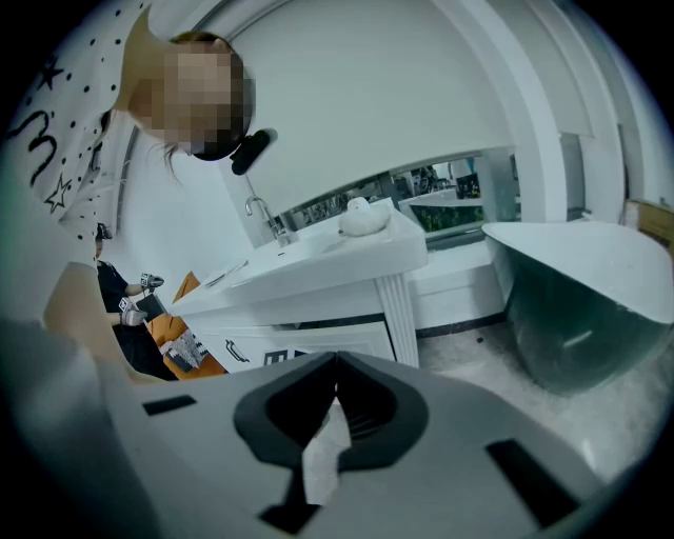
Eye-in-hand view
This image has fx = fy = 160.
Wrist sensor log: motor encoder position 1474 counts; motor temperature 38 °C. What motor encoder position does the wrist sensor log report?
1474 counts

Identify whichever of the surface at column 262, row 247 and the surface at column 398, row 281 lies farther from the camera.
The surface at column 262, row 247

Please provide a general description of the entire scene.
The photo is a wide, fisheye view of a bright bathroom-like room with a white sink vanity, a dark green freestanding tub with a white interior, and a large pale blind over the window. A person with a blurred face, wearing a white top with black patterns, leans in at the upper left, while another person in dark clothing is visible in the background near an orange item of furniture. A dark gripper occupies the lower part of the view.

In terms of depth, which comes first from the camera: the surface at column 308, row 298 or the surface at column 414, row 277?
The surface at column 308, row 298

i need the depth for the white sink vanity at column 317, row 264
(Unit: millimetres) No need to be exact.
214 mm

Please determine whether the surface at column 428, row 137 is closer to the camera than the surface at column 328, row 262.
No

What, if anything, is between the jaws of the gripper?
A piece of white material

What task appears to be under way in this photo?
Someone appears to be handling a piece of white material with a gripper in a bathroom, possibly to clean or tidy it.

